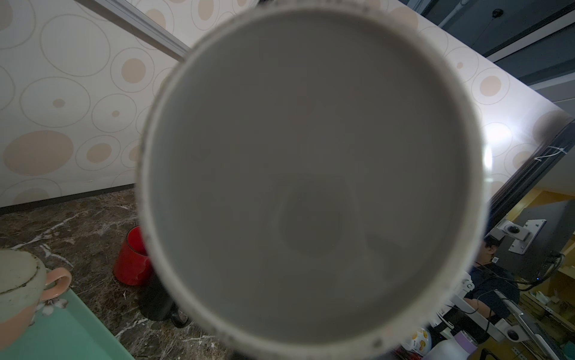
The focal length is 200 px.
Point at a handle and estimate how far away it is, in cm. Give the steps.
Location: (58, 273)
Opposite edges: (53, 297), (62, 267)
Span in pixels = sqrt((62 - 53)^2 + (297 - 267)^2) = 31 px
Actual span ≈ 5.1 cm
Depth = focal length * actual span / span in pixels = 200 * 5.1 / 31 = 32.9 cm
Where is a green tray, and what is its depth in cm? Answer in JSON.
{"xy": [69, 334], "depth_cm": 30.3}
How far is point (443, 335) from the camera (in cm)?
72.2
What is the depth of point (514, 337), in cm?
61.3
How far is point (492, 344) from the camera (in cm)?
65.7
